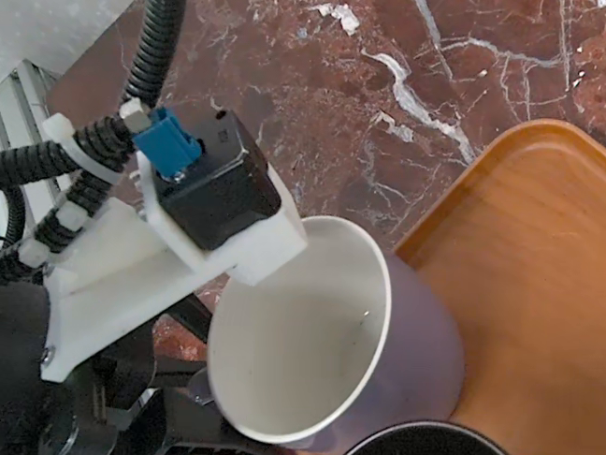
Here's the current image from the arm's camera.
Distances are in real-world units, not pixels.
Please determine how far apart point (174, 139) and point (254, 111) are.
0.272 m

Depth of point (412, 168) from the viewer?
0.370 m

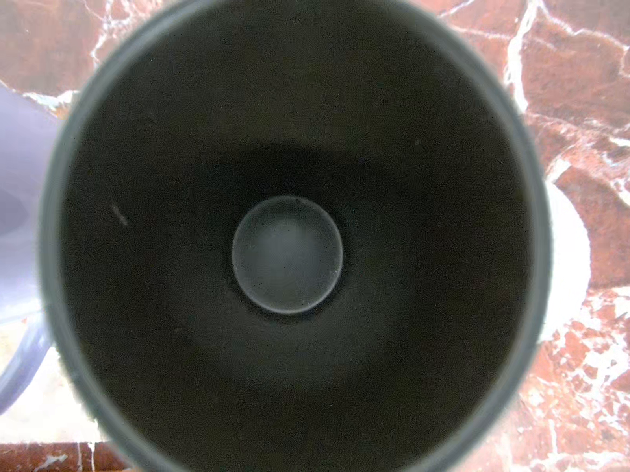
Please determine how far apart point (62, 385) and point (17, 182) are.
0.146 m

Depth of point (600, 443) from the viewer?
0.181 m

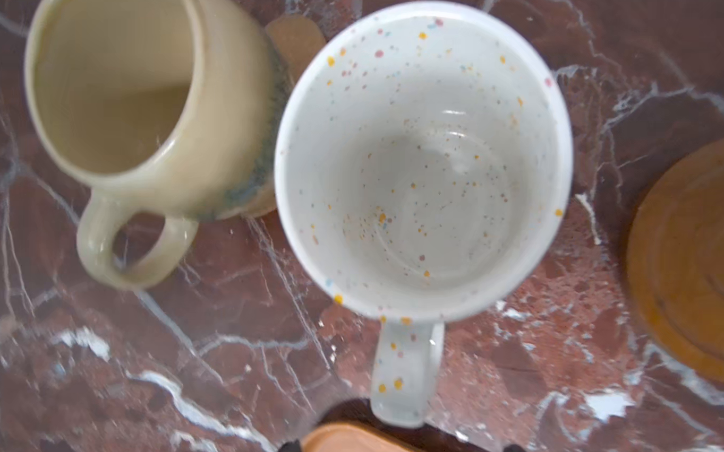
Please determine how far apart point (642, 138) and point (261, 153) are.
0.189 m

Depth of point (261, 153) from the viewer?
0.170 m

